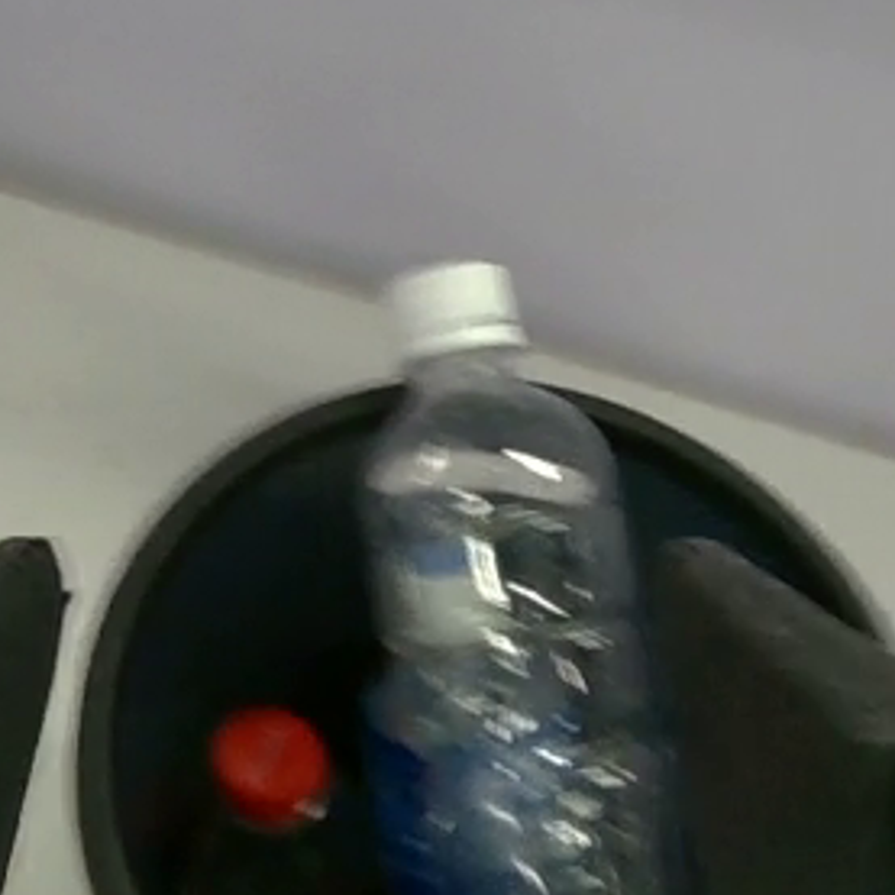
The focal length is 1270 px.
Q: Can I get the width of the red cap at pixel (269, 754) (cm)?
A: 3.3 centimetres
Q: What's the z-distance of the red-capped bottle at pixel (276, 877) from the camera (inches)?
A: 13.9 inches
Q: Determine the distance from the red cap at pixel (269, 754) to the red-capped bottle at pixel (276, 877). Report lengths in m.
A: 0.034 metres
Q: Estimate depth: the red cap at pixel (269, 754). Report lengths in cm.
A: 35.9 centimetres
